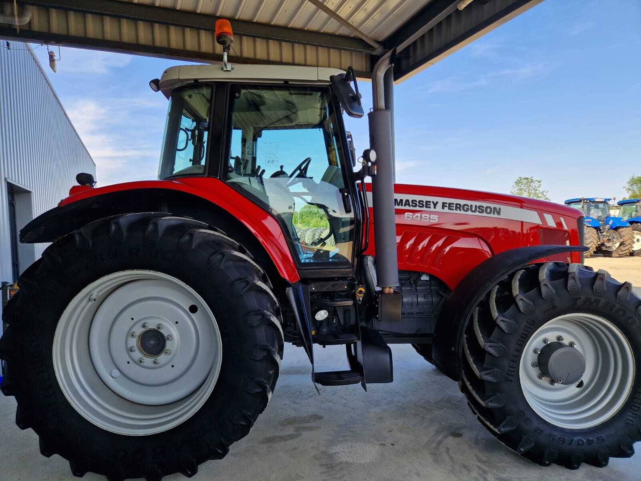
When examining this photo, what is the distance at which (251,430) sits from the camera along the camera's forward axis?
2.54m

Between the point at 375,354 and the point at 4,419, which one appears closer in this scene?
the point at 375,354

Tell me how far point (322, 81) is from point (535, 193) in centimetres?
3583

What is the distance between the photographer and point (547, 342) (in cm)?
232

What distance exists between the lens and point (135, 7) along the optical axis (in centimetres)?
444

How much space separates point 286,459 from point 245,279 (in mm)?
1023

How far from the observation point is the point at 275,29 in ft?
16.5

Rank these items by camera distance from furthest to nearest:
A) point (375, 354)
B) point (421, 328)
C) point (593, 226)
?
point (593, 226) > point (421, 328) > point (375, 354)

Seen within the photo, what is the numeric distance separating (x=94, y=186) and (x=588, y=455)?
437 cm

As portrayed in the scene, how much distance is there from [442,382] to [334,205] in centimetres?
180

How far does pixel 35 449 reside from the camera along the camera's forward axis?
2346 mm

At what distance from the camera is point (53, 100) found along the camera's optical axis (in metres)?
9.89

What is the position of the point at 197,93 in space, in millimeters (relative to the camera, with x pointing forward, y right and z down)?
(2404, -723, -864)

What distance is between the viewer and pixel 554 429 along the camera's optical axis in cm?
214

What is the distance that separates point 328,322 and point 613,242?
15.7 metres

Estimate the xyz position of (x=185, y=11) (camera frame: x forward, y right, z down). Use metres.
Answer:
(4.62, -1.52, -2.59)

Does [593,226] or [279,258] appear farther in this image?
[593,226]

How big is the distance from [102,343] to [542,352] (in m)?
2.34

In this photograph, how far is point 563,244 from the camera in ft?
9.30

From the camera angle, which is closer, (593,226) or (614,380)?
(614,380)

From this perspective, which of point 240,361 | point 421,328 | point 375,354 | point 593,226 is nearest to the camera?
point 240,361

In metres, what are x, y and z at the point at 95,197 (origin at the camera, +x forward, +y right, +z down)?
(2.14, -1.18, -0.22)

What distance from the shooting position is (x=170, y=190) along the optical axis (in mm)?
2207
